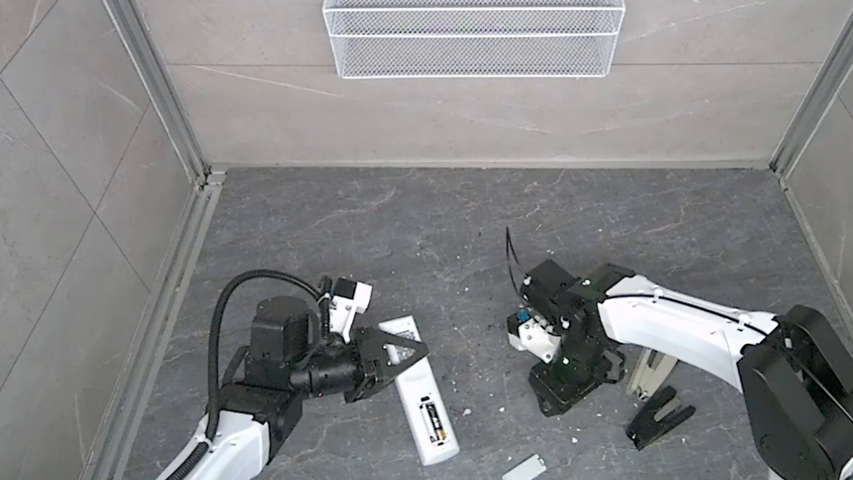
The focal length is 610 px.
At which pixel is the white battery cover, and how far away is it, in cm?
(520, 474), 85.2 cm
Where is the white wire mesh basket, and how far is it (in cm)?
(436, 32), 95.2 cm
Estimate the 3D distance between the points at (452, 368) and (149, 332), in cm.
52.9
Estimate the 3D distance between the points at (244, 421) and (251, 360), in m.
0.085
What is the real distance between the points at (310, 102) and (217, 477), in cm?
77.1
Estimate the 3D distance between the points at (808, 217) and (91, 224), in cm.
127.4
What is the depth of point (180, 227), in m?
1.197
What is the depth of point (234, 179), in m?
1.222
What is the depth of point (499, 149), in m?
1.230
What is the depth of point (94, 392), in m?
0.939
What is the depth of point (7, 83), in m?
0.748
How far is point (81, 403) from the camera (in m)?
0.897
